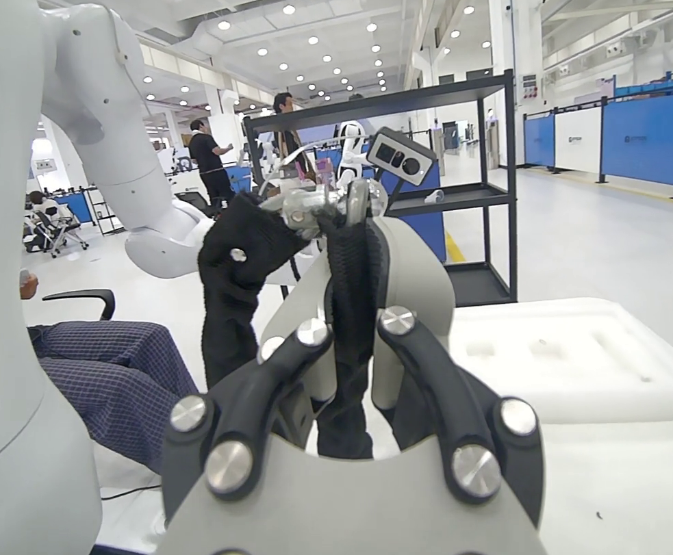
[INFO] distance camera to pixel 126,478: 0.97 meters
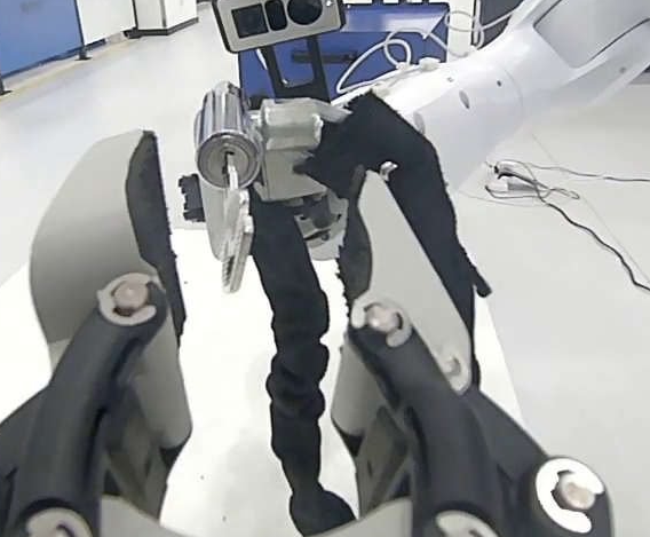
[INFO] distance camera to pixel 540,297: 1.72 meters
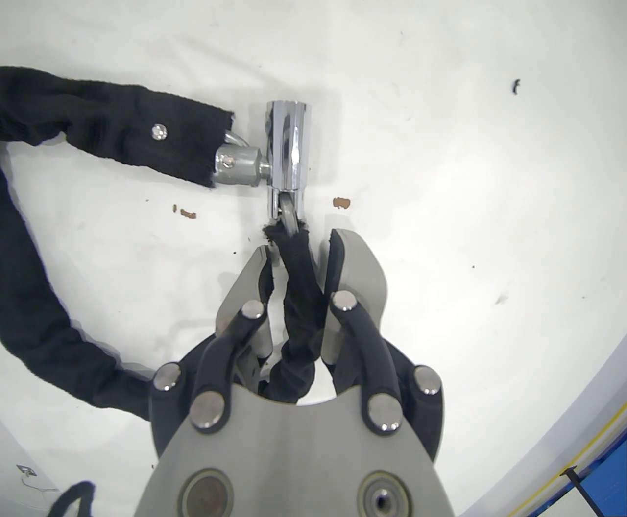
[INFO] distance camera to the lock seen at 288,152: 0.10 meters
